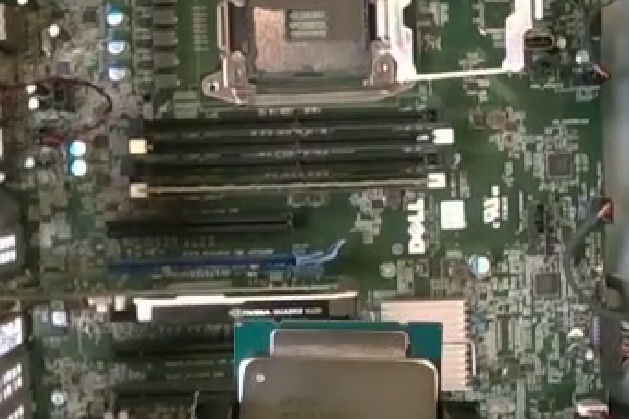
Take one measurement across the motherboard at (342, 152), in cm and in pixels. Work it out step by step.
Actual size ≈ 29.1 cm
Opposite edges: (6, 169), (600, 140)
Size in pixels = √((600 - 6)² + (169 - 140)²) = 595 px
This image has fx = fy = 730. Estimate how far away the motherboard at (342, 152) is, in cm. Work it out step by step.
Distance from the camera = focal length · actual size / size in pixels = 730 · 29.1 / 595 = 35.7 cm
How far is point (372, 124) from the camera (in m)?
0.352
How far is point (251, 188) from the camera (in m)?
0.349
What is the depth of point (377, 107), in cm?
35.5
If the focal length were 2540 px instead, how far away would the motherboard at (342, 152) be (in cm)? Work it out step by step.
Distance from the camera = focal length · actual size / size in pixels = 2540 · 29.1 / 595 = 124.2 cm
